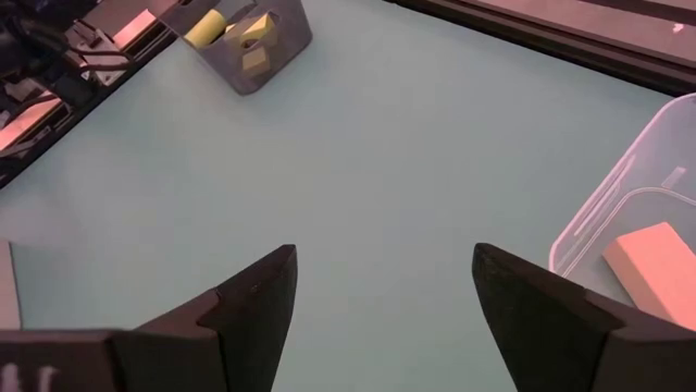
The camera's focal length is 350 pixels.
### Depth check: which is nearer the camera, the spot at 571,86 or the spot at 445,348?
The spot at 445,348, by the look of it.

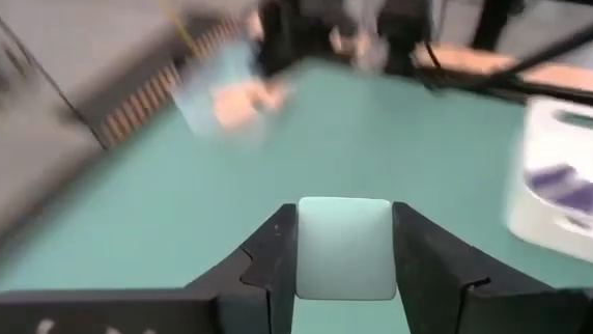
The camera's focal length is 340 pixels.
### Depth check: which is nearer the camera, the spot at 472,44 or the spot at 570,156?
The spot at 570,156, by the look of it.

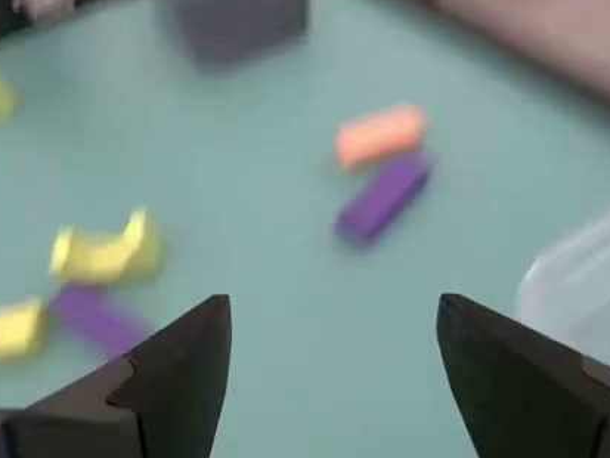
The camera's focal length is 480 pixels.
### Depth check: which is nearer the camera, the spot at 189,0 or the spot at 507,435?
The spot at 507,435, by the look of it.

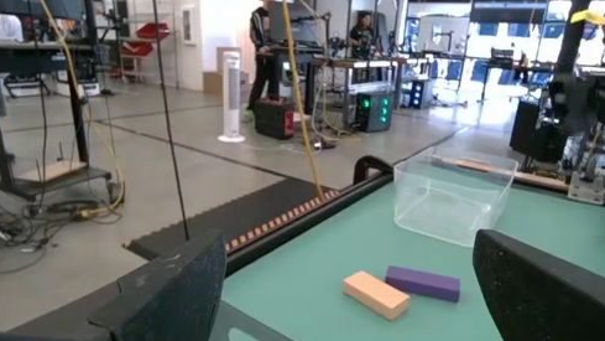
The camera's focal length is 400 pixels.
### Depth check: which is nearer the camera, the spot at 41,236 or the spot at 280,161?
The spot at 41,236, by the look of it.

